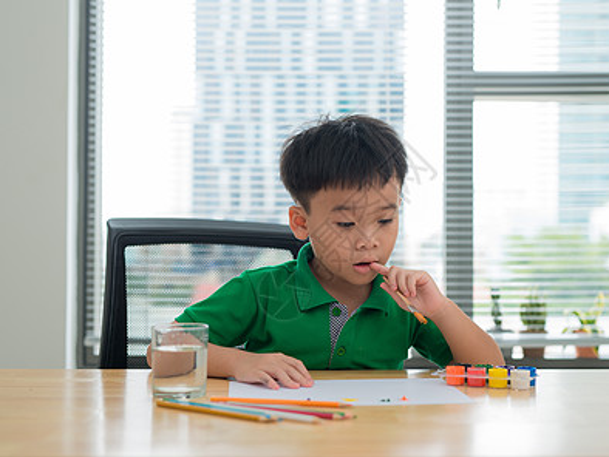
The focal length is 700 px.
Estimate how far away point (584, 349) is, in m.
2.400
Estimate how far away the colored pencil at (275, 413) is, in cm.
71.1
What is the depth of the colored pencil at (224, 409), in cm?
73.3
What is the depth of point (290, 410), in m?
0.722
